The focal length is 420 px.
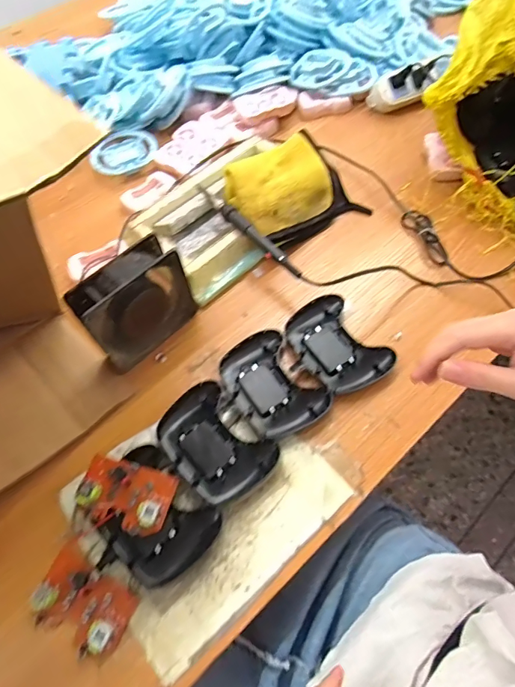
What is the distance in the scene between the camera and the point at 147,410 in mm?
473

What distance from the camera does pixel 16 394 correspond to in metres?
0.480

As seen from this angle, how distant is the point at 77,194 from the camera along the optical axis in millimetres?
655

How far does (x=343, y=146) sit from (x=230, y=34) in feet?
0.928

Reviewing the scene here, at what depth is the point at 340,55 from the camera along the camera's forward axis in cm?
71.1

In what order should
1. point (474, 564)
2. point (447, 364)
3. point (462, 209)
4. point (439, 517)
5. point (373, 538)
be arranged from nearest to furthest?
point (447, 364)
point (474, 564)
point (373, 538)
point (462, 209)
point (439, 517)

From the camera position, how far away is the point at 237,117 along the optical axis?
0.687 m

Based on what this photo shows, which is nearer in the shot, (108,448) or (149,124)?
(108,448)

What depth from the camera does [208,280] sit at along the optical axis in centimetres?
52.9

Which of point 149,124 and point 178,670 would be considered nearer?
point 178,670

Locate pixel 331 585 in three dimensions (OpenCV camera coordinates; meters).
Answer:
(0.078, 0.254, 0.438)

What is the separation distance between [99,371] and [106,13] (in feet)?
2.789

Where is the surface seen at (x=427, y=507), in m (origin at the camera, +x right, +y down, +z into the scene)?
(0.446, 0.430, 1.098)

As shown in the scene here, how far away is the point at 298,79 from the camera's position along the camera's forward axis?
717mm

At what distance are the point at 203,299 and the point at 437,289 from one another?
0.969ft

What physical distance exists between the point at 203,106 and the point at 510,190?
1.636 ft

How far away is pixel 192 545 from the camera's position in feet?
1.252

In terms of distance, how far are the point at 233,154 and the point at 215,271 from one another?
223 millimetres

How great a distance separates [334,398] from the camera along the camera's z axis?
0.465m

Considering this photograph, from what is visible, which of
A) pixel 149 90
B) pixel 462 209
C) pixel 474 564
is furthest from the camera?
pixel 149 90

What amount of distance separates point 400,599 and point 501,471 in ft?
3.047

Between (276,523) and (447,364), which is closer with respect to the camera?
(447,364)

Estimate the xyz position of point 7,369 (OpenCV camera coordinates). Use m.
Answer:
(-0.297, 0.031, 0.497)
